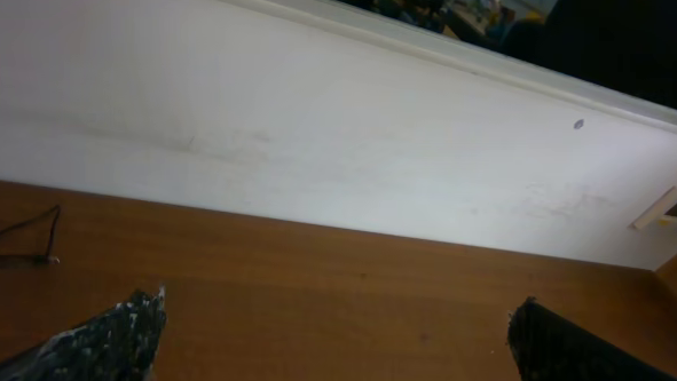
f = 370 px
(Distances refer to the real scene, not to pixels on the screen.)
So how far is the point at (293, 363) from the point at (116, 152)?
Answer:
42.4 cm.
So how far away from us is the point at (265, 195) in this picture?
Answer:
68.0 cm.
Estimate, in the real 3D scene, the distance from the point at (403, 74) to the point at (212, 126).
Answer:
30.5 cm.
From where this photo was taken, how far away is the point at (215, 264)?
Answer:
59.8 cm.
Estimate the camera's range to the point at (116, 152).
Answer:
59.0 cm.
